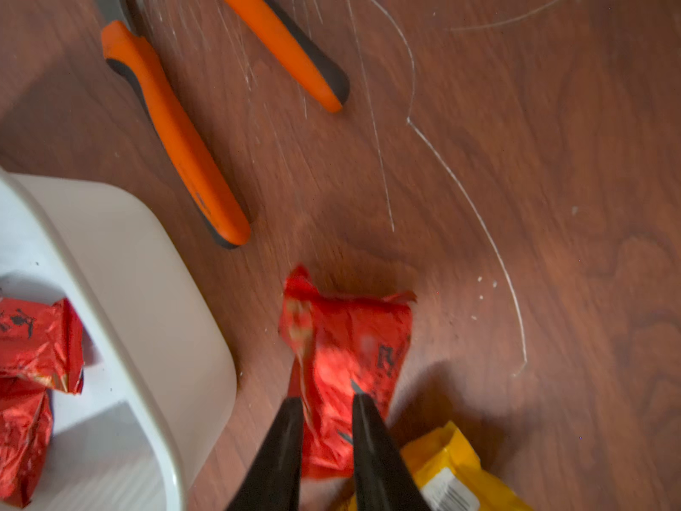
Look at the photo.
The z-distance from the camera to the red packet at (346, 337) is 106 mm.
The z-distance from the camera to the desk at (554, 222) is 114 mm.
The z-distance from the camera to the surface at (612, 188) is 108 mm.
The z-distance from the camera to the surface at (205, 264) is 147 mm.
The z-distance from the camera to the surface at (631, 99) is 103 mm.
